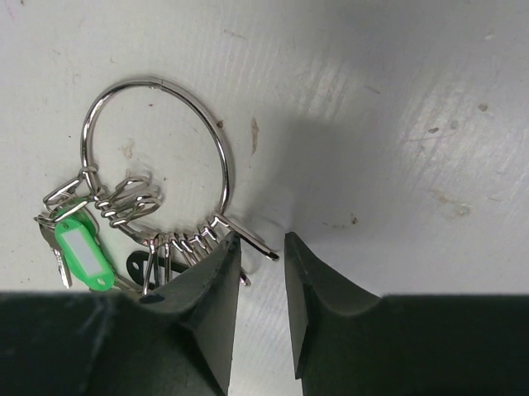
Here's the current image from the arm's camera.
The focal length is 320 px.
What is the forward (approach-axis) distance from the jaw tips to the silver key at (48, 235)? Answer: 2.6 cm
